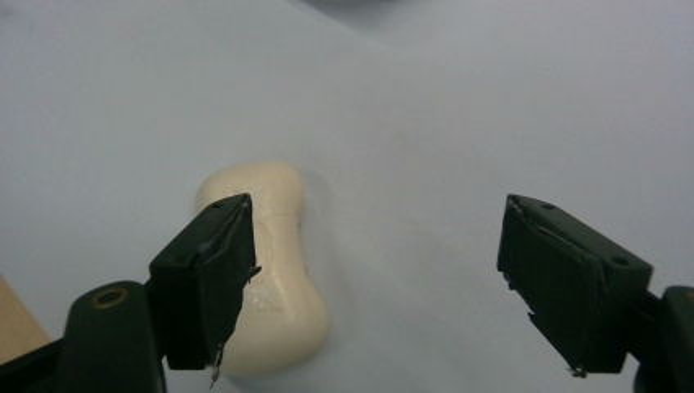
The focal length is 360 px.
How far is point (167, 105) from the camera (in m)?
0.213
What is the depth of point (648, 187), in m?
0.190
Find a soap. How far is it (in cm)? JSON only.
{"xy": [280, 333], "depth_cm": 13.8}
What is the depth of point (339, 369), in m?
0.161
